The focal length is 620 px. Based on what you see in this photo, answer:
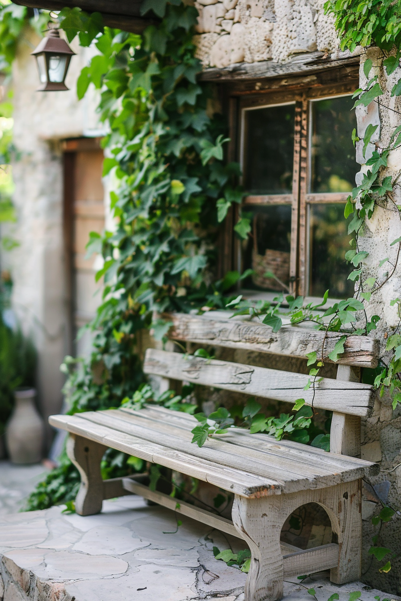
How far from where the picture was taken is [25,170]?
496 centimetres

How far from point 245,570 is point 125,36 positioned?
8.40 feet

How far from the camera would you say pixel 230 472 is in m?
2.08

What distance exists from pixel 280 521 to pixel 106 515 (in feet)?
3.96

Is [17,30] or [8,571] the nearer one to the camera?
[8,571]

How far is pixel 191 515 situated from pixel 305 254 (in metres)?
1.29

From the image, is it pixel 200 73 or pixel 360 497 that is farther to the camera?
pixel 200 73

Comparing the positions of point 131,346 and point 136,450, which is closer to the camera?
point 136,450

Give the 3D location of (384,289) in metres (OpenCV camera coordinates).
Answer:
(0.71, -0.04, 2.40)

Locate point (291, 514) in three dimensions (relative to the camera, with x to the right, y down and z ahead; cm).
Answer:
(41, 97, 277)

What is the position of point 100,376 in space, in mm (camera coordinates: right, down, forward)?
(-602, 457, 3693)

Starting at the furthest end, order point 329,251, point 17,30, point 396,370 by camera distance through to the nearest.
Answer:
point 17,30
point 329,251
point 396,370

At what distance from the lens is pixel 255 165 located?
3.13 meters

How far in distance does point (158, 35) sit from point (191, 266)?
44.7 inches

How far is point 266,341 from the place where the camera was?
8.62 feet

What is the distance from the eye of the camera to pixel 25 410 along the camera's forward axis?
4.83 metres

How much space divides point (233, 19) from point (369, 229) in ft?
4.15

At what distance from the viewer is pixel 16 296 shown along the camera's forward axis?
5.16 metres

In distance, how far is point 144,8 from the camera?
2.89 m

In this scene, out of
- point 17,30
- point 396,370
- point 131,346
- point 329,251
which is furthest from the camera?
point 17,30

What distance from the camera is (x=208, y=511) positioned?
2801 mm

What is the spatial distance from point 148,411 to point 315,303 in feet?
3.17

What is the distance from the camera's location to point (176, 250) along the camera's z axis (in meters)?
3.18
